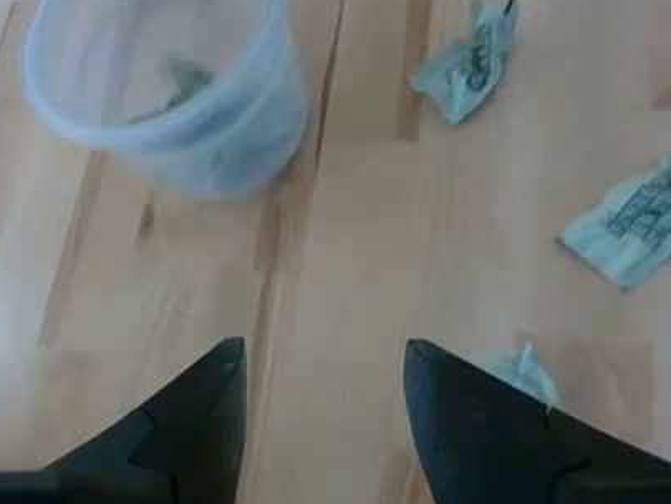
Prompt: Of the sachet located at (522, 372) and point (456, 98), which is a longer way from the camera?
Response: point (456, 98)

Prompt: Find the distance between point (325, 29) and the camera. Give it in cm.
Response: approx. 27.1 centimeters

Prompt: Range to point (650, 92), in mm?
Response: approx. 223 millimeters

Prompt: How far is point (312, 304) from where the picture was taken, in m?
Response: approx. 0.226 meters

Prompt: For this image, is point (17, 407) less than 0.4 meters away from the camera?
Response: yes

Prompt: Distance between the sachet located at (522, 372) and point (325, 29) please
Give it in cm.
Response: approx. 18.5 centimeters

